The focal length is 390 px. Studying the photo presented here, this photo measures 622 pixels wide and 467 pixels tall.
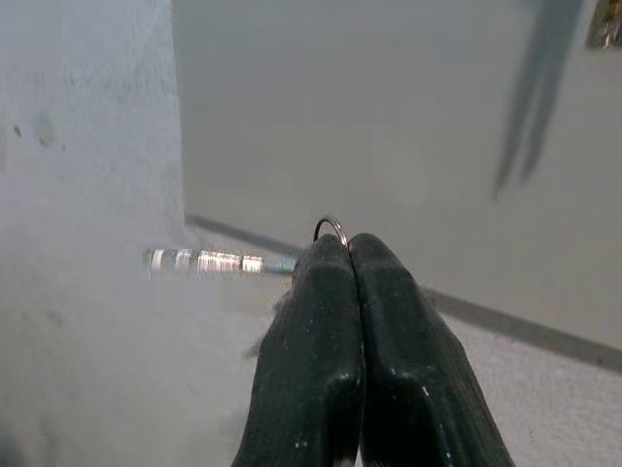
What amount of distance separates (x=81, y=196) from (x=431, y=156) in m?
0.256

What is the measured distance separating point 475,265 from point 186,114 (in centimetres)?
15.8

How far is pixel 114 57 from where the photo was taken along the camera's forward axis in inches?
8.75

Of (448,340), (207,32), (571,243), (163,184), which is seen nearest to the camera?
(448,340)

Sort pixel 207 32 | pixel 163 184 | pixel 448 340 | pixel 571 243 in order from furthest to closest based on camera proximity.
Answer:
1. pixel 163 184
2. pixel 207 32
3. pixel 571 243
4. pixel 448 340

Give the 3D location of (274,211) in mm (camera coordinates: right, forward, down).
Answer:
(-19, 194, -9)

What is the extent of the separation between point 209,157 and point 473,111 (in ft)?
0.430

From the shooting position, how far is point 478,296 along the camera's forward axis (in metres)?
0.155

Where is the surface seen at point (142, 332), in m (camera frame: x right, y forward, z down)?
(-0.131, 0.303, 0.078)

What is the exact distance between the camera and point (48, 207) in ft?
1.048

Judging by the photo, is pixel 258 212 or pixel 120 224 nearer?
pixel 258 212

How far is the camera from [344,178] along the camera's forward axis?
0.549ft

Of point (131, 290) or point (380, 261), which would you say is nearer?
point (380, 261)

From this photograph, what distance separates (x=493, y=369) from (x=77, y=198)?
292mm

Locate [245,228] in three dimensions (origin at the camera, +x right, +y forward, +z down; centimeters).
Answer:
(-3.5, 20.9, -0.1)

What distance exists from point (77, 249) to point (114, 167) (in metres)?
0.102

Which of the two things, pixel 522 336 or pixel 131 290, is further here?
pixel 131 290

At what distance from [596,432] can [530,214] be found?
9.0cm

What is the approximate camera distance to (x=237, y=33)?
173mm

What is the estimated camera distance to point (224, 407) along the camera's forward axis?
27.6 centimetres

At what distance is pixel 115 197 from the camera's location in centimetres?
26.5

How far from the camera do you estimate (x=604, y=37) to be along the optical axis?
0.363 feet

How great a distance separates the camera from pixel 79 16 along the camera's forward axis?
22.7cm
